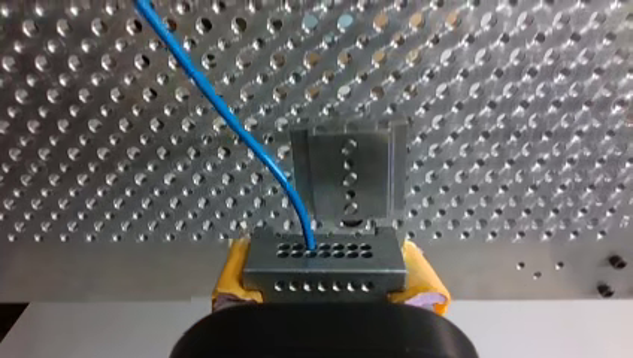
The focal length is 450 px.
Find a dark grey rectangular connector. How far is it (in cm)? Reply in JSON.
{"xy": [353, 270], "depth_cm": 11.1}
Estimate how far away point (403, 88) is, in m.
0.277
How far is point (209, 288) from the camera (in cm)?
37.1
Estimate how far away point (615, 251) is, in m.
0.343
